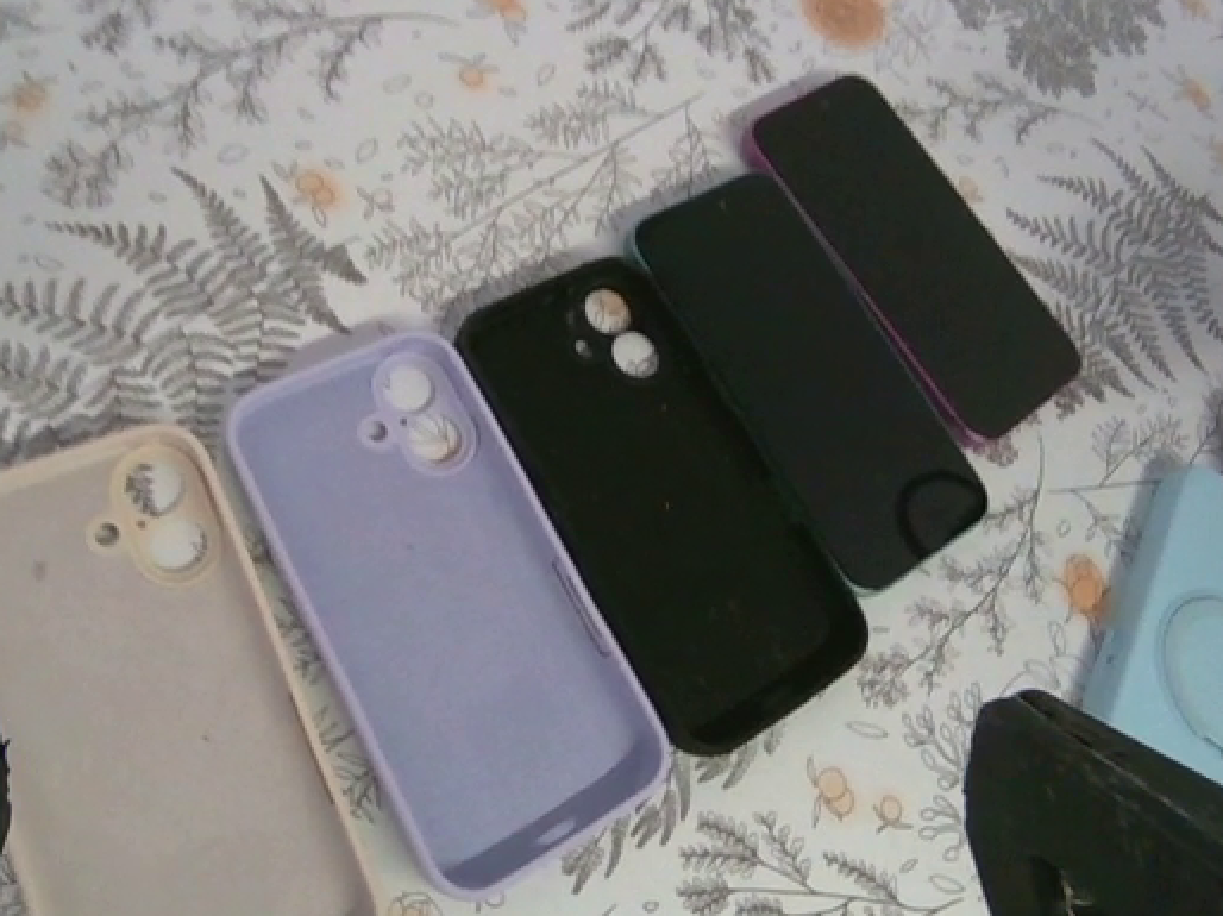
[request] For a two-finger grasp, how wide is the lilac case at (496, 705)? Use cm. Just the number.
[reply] 7.7
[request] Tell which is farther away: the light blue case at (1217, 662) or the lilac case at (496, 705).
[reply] light blue case
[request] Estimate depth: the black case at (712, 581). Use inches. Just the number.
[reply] 12.5
